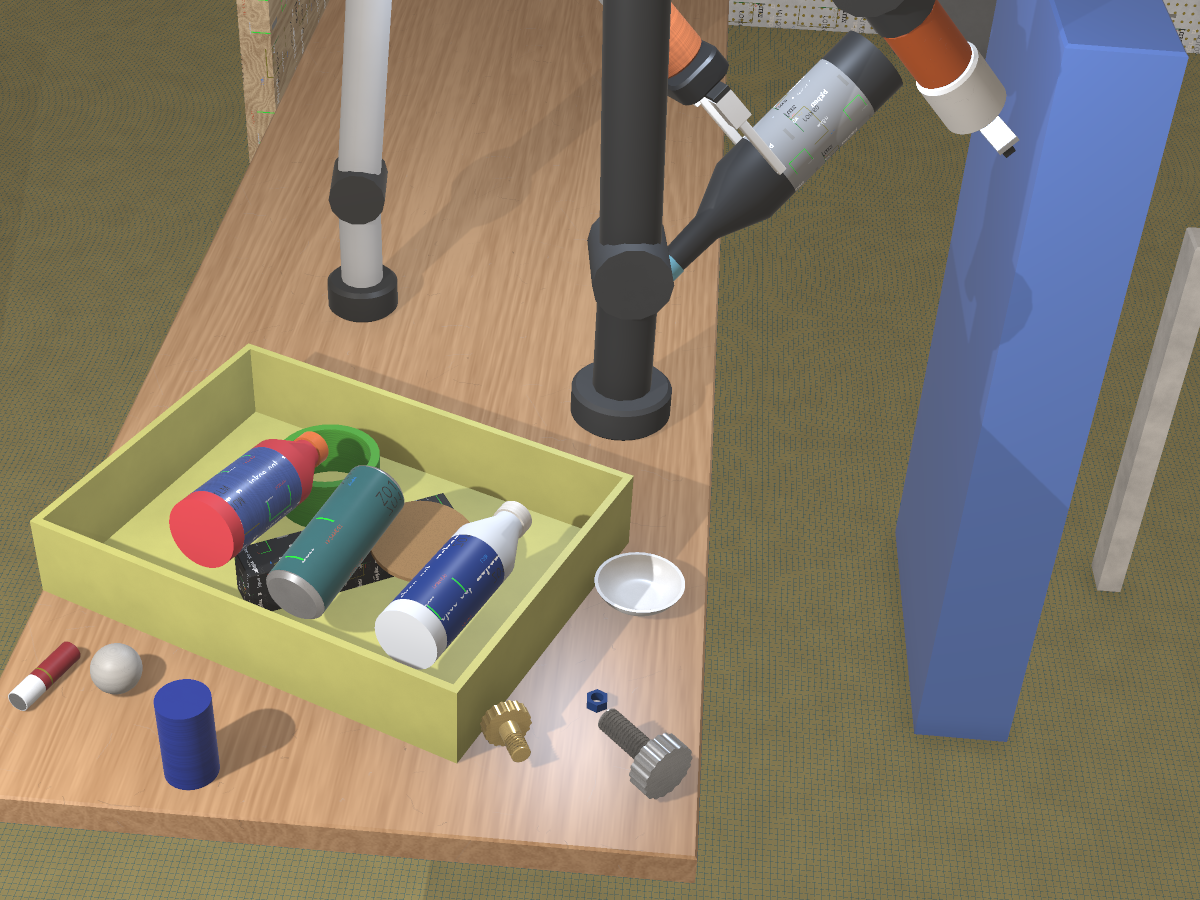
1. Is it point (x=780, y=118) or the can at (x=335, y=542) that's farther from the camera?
Point (x=780, y=118).
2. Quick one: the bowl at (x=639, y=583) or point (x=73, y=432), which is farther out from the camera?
Point (x=73, y=432).
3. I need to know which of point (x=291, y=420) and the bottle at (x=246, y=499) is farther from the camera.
Point (x=291, y=420).
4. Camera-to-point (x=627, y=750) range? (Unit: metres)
Approximately 1.34 m.
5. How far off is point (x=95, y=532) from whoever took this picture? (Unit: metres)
Approximately 1.52 m.
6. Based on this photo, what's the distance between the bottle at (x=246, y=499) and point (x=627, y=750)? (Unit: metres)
Approximately 0.37 m.
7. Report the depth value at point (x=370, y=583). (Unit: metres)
Approximately 1.51 m.
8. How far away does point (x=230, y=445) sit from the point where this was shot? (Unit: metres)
Approximately 1.65 m.
